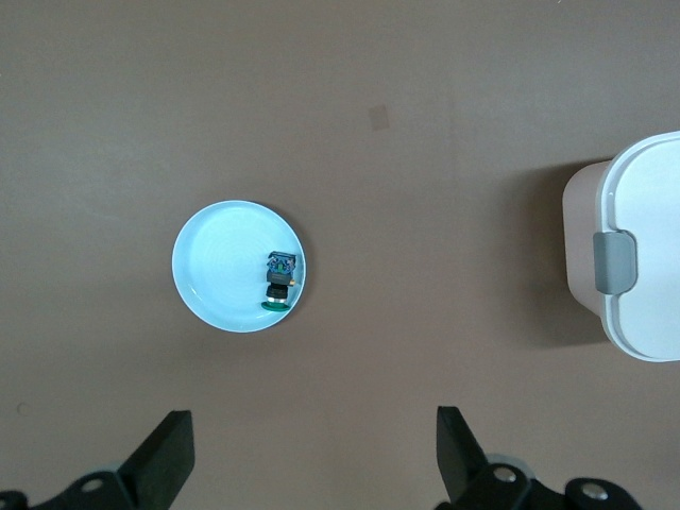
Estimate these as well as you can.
Input: Which way is the light blue plate seen at x=225, y=244, left or right of the gripper jaws? Answer in JSON.
Output: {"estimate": "left"}
